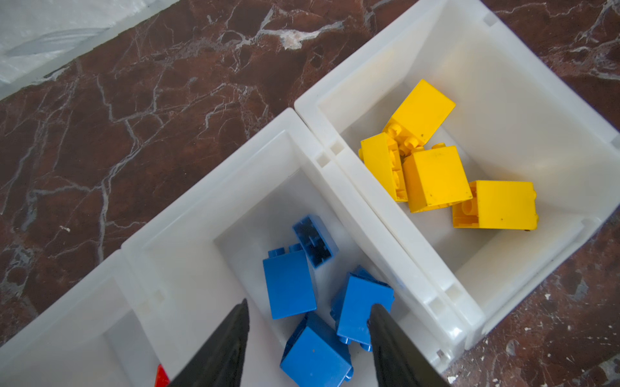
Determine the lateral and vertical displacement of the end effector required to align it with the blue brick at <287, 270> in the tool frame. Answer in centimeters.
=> 1.4 to the left, then 2.9 down
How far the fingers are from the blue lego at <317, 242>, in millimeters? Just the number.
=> 64
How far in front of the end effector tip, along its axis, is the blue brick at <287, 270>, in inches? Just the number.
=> 2.2
